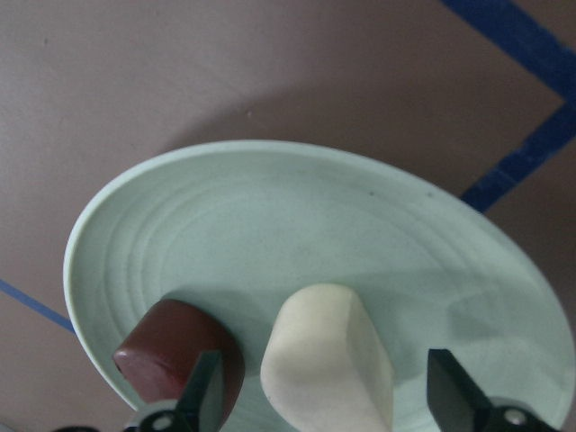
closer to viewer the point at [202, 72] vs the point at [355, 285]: the point at [202, 72]
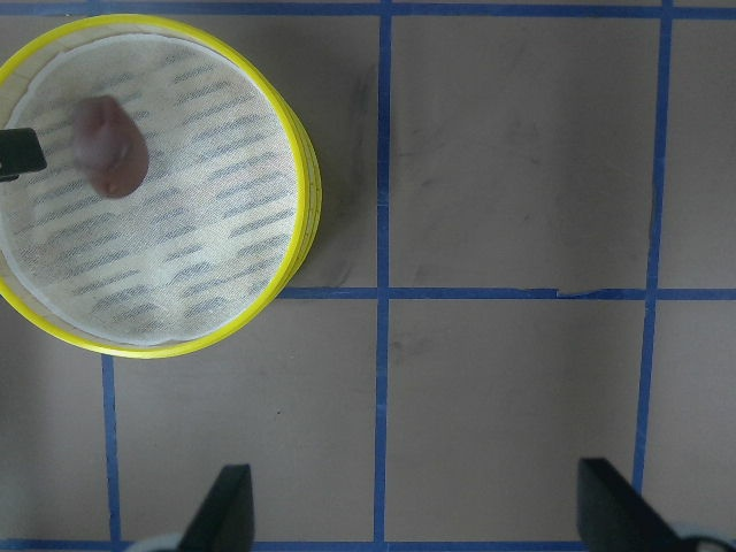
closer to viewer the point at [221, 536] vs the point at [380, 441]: the point at [221, 536]
